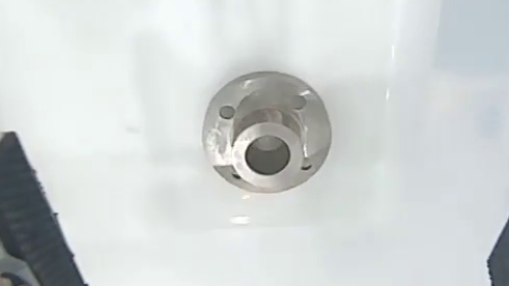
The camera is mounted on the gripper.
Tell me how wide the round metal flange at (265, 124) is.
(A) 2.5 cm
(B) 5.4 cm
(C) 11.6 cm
B
